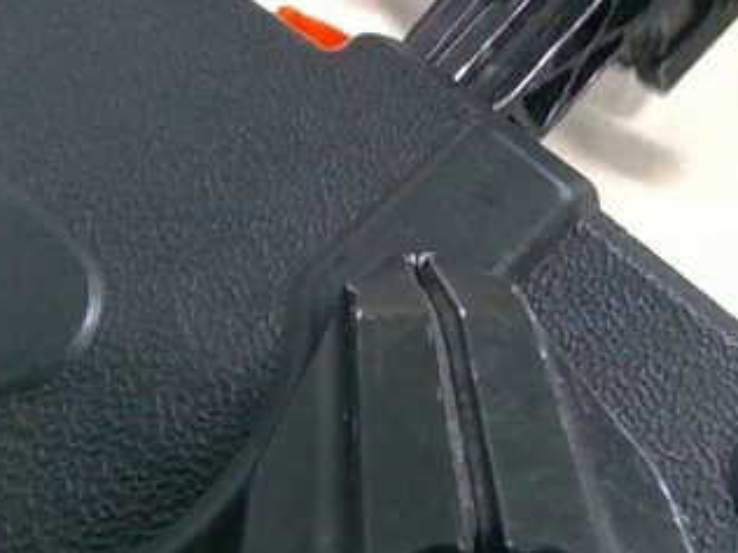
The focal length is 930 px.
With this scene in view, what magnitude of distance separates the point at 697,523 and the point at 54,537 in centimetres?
6.7

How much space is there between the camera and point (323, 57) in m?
0.12

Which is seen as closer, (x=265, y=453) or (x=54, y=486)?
(x=265, y=453)

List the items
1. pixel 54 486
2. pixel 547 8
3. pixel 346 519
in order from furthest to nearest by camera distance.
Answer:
pixel 547 8, pixel 54 486, pixel 346 519

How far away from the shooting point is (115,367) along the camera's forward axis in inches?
3.92

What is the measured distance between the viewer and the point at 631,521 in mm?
64

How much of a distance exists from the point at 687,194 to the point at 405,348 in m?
0.12

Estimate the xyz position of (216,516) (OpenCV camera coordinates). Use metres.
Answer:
(-0.015, 0.024, 0.091)

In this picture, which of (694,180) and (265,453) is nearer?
(265,453)

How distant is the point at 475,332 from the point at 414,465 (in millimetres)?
20

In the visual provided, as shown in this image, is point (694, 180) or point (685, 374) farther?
point (694, 180)

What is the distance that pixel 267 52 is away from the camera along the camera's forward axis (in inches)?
4.94

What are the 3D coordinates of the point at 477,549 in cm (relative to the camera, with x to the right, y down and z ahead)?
(0.7, 1.8, 6.1)

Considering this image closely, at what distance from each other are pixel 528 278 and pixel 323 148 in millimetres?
31

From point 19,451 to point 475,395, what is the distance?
0.05 metres

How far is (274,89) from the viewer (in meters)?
0.12

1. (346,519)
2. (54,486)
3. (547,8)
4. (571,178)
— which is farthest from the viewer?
(547,8)

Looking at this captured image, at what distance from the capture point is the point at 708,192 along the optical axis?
0.18 m

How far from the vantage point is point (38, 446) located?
0.09 m

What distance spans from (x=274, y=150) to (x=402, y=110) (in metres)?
0.02

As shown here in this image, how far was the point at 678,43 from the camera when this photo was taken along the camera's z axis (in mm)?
177

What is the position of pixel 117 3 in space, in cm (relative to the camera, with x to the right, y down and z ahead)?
(-3.6, -3.9, 12.9)

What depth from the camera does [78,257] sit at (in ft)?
0.35
